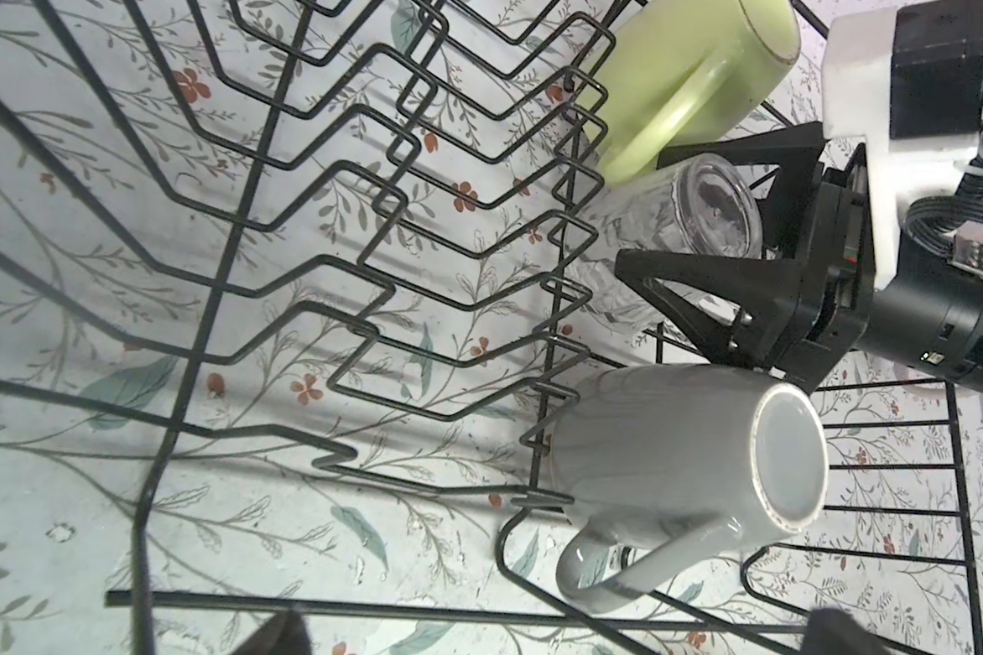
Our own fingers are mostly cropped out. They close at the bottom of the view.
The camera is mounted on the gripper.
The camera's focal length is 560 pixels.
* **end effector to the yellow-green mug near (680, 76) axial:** 0.24 metres
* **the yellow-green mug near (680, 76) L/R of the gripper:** Right
